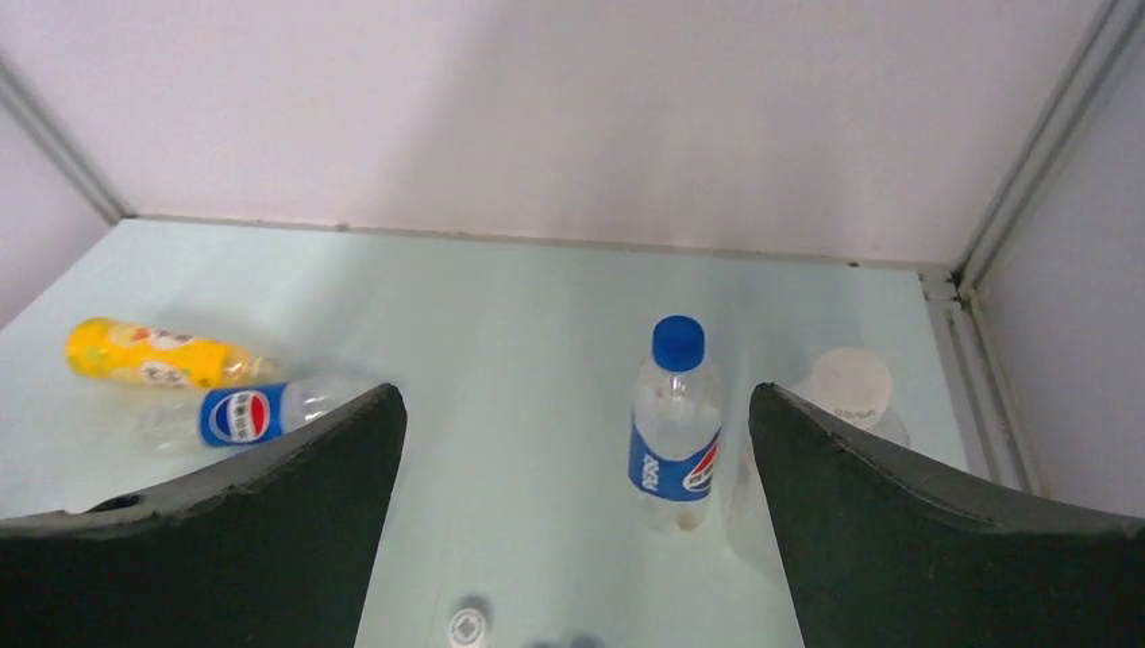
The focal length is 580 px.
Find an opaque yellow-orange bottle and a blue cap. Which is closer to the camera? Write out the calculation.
Opaque yellow-orange bottle: pixel (120, 351), depth ≈ 59.1 cm
Blue cap: pixel (678, 334), depth ≈ 33.6 cm
Depths: 33.6 < 59.1
Closer: blue cap
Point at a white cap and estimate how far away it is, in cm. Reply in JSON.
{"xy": [848, 384], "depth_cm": 29.9}
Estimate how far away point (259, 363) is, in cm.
60.6
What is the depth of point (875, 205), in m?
0.636
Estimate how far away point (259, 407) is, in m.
0.546
